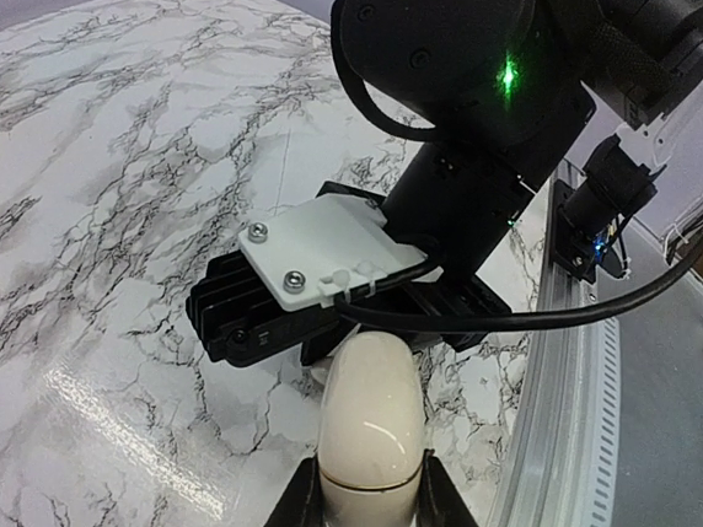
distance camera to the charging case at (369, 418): 81 mm
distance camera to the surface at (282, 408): 229 mm
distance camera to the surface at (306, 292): 129 mm
